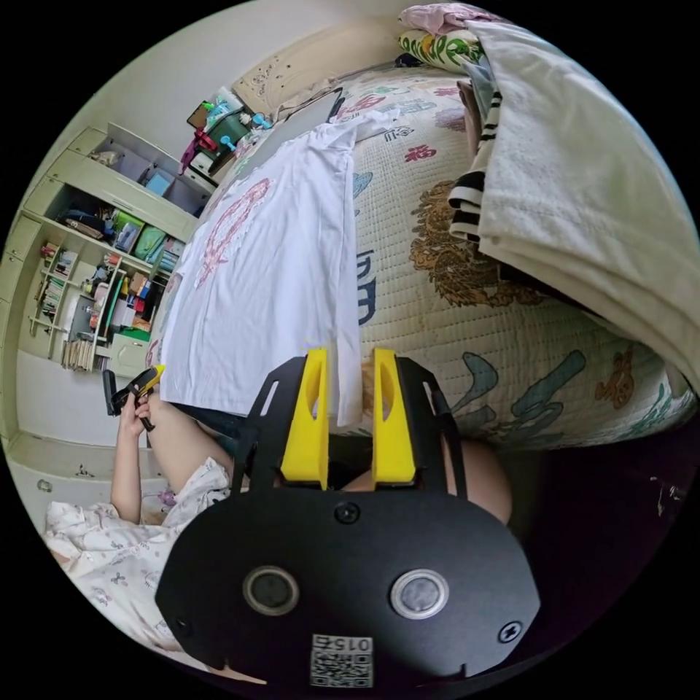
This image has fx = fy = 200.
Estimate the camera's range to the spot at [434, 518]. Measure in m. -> 0.042 metres
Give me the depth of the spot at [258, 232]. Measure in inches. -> 15.3 inches
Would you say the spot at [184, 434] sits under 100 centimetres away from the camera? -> yes
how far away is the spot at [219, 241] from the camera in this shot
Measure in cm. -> 52.6 centimetres
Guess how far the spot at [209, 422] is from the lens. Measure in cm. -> 36.2 centimetres
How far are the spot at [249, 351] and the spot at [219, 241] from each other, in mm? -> 498 millimetres
